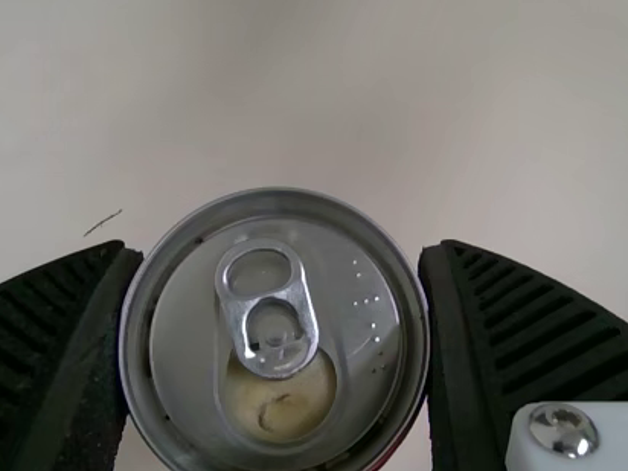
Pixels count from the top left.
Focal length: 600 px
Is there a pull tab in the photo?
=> Yes, there is.
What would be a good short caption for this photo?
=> Drink can between two gripper fingers
Farther one, pixel <528, 156> or pixel <28, 284>?
=> pixel <528, 156>
How much more distant from the viewpoint is pixel <576, 223> than the can near <275, 351> (centimetres)? Digits only.
=> 20.8
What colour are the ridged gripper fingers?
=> The ridged gripper fingers are black.
